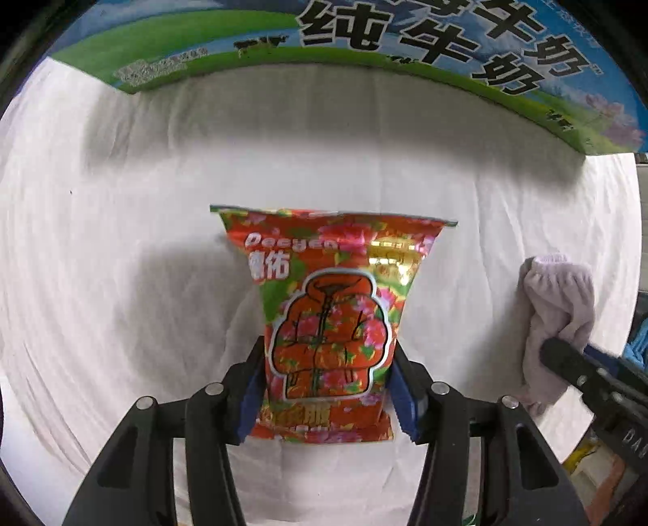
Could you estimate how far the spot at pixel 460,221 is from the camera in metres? Somewhere near 0.119 m.
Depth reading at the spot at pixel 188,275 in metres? That's 0.113 m.
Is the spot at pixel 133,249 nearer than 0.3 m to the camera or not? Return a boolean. true
